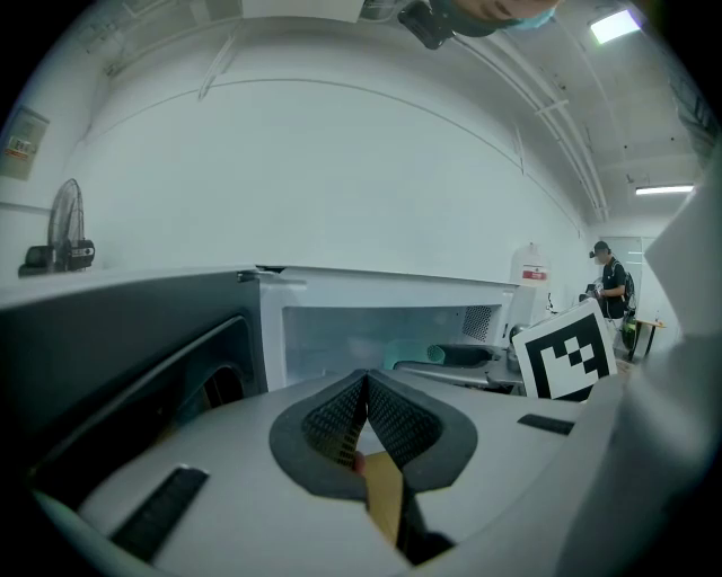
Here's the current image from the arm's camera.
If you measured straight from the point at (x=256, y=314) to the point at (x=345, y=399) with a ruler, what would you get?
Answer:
2.9 in.
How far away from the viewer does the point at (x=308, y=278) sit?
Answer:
4.8 in.
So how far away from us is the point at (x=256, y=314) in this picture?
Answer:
3.8 in.
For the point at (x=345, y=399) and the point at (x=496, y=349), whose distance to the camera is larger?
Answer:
The point at (x=496, y=349).
